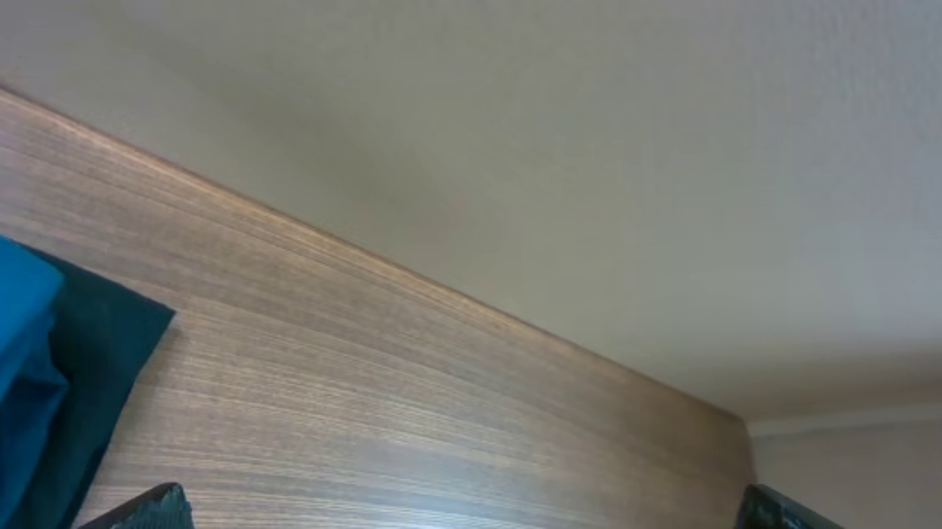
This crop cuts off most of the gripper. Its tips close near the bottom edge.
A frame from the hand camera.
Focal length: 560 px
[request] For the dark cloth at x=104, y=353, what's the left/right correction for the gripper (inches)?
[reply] left: 8.2
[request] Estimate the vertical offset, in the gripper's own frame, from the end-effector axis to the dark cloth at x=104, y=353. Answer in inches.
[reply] down: 3.5
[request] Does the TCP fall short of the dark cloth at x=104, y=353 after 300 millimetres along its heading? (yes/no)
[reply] No.
